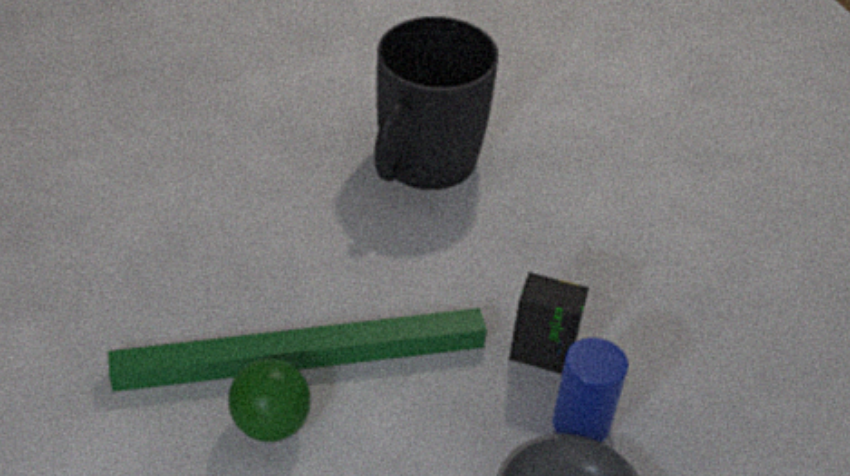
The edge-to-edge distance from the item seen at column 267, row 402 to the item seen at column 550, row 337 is 12.6 centimeters.
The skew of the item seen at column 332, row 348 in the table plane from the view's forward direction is 75 degrees.
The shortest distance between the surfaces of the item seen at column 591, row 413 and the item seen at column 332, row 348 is 6.0 centimeters.
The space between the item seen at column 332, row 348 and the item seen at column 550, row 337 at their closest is 1.6 centimeters.
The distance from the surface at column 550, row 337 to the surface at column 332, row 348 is 12.7 centimeters.
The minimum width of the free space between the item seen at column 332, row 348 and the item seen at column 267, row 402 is 1.5 centimeters.
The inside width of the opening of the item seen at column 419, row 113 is 7.4 centimeters.
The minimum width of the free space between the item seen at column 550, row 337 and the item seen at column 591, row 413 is 1.8 centimeters.
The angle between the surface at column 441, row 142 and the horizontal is 87 degrees.
